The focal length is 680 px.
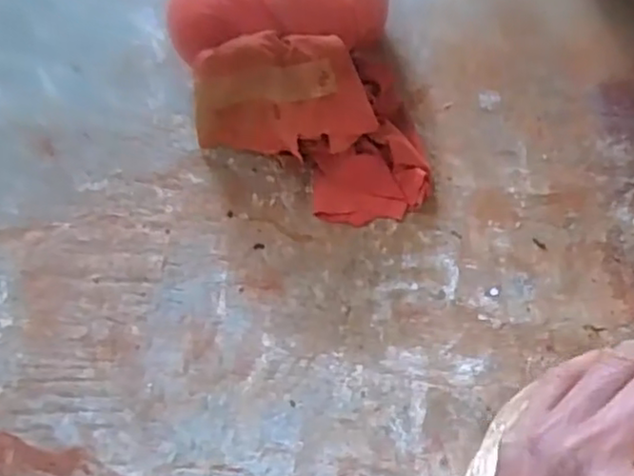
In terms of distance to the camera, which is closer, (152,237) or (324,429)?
(324,429)

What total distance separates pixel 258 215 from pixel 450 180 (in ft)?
0.514

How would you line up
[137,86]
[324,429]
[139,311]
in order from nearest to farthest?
[324,429], [139,311], [137,86]

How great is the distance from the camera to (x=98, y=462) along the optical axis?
1.638 ft

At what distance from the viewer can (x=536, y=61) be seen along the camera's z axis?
0.559 metres

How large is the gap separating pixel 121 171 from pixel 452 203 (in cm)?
27.6

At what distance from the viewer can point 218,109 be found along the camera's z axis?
0.543 metres

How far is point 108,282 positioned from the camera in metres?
0.550

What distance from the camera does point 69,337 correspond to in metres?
0.535

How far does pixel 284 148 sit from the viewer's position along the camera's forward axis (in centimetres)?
53.6

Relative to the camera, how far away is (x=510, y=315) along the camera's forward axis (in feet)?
1.620

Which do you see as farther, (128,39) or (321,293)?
(128,39)

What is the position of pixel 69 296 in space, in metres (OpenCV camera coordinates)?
(-0.191, 0.045, 0.548)

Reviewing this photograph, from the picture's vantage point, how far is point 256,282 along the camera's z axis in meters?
0.528

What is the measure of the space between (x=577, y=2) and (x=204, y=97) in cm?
33.2

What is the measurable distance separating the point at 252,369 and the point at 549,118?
31.0cm

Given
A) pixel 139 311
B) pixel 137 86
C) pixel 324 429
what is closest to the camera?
pixel 324 429

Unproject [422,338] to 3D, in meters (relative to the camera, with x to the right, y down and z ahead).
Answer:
(0.078, 0.075, 0.498)

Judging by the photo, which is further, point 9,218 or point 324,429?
point 9,218

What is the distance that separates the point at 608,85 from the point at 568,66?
0.121 ft

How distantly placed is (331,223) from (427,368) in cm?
13.6

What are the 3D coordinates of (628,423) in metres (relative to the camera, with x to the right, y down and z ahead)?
(0.111, 0.066, 0.233)

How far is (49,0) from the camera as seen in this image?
63.9 cm
